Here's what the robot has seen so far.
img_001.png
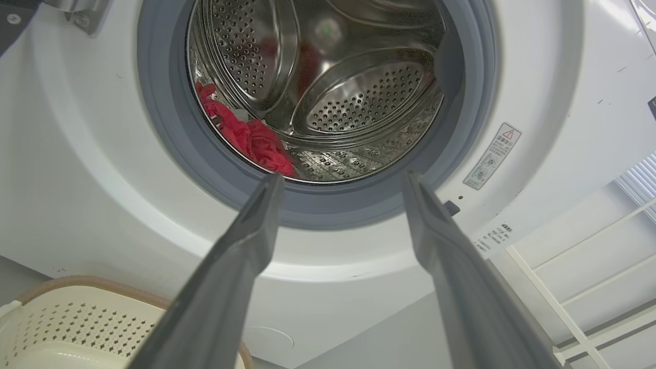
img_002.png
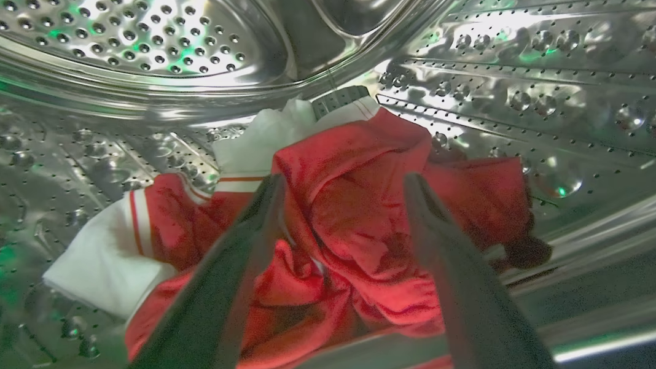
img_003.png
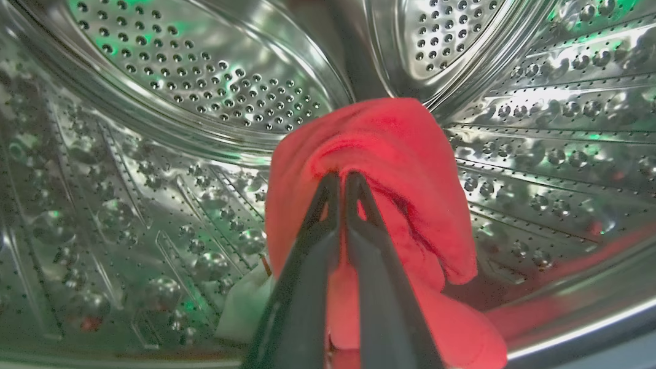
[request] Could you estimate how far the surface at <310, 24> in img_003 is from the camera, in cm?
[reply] 32.1 centimeters.
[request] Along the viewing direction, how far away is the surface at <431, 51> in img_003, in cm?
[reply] 34.2 centimeters.
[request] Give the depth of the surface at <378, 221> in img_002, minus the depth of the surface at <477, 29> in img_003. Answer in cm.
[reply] -16.9 centimeters.
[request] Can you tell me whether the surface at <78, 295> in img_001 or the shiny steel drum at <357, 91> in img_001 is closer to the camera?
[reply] The surface at <78, 295> in img_001.
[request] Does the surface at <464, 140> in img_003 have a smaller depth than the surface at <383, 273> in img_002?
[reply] Nope.
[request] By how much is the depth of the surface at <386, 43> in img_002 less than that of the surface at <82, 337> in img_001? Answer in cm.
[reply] 12.4 centimeters.
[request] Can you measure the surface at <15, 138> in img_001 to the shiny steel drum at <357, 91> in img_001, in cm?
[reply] 56.9 centimeters.
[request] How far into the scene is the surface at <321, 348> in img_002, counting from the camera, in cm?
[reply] 14.3 centimeters.
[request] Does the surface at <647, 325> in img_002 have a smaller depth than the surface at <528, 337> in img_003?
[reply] Yep.
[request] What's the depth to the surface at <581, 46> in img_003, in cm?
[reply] 27.1 centimeters.
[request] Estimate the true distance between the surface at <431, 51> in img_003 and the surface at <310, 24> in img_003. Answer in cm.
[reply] 14.5 centimeters.
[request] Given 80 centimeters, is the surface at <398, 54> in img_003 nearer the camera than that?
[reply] Yep.
